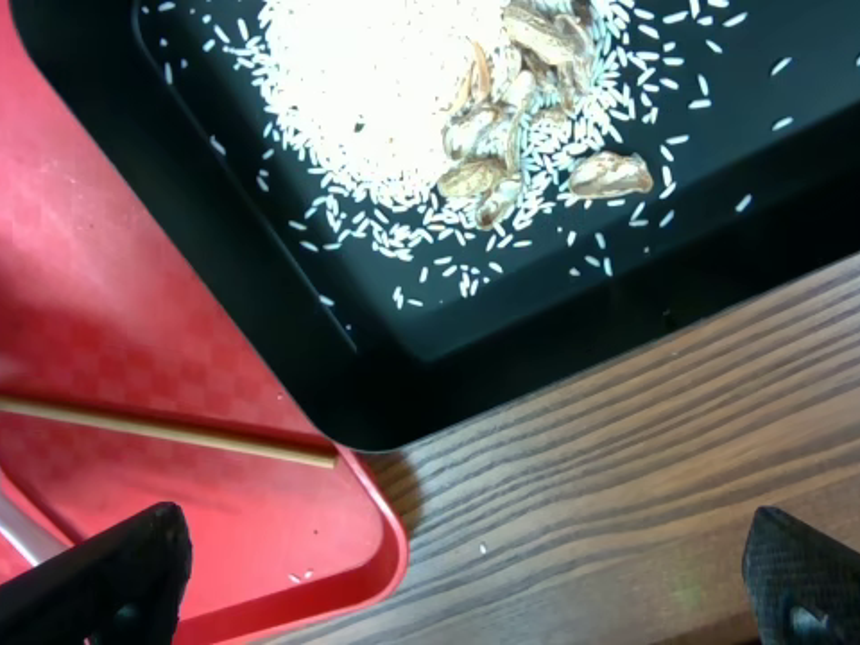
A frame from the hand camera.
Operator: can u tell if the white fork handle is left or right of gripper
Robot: Left
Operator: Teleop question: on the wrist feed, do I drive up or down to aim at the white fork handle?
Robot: Down
